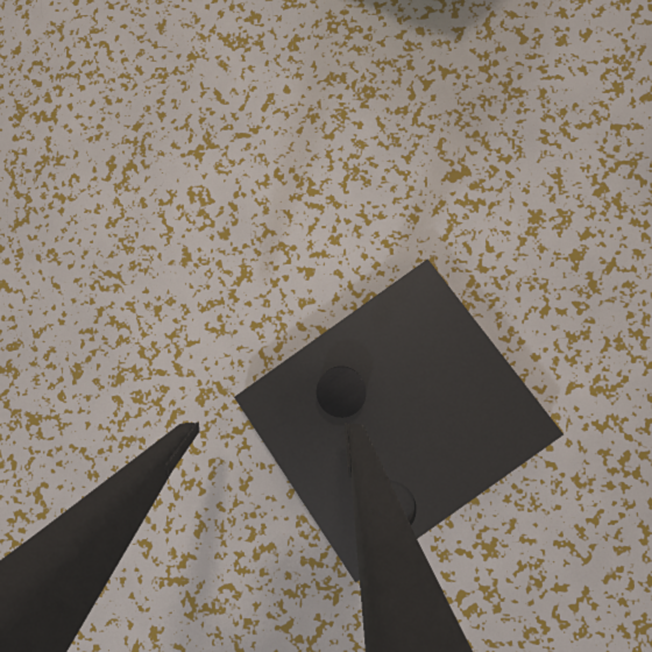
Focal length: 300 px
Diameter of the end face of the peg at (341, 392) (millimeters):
23
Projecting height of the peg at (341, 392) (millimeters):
9
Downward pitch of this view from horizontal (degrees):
84
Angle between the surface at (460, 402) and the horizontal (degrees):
0
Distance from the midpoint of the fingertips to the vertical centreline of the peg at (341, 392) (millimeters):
29
